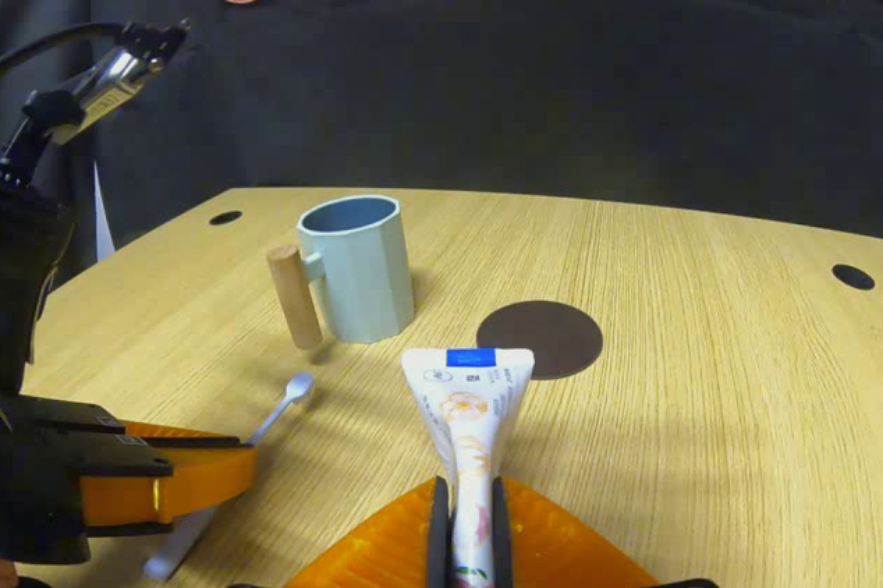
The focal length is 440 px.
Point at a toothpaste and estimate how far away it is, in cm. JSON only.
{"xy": [467, 381], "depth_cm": 15.9}
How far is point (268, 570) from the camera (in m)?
0.168
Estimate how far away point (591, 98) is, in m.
0.445
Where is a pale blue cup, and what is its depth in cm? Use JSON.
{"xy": [350, 231], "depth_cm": 28.4}
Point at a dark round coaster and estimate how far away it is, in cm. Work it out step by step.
Pixel: (542, 325)
Opposite edges: (477, 339), (602, 339)
Size in pixels = 602 - 477 = 125 px
Actual size ≈ 9.1 cm
Distance = focal length × actual size / size in pixels = 440 × 9.1 / 125 = 32.0 cm
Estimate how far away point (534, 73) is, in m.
0.447
